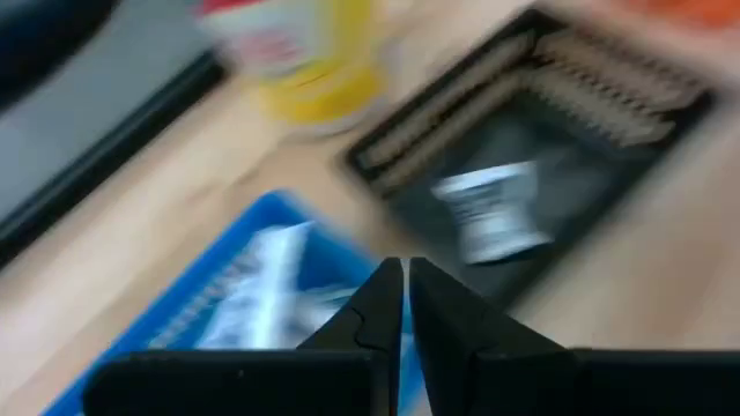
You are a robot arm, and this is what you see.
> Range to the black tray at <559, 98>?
9.5 inches, roughly.
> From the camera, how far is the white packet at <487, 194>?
Roughly 8.7 inches from the viewpoint.
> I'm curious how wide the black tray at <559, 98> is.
The black tray at <559, 98>: about 5.9 inches.
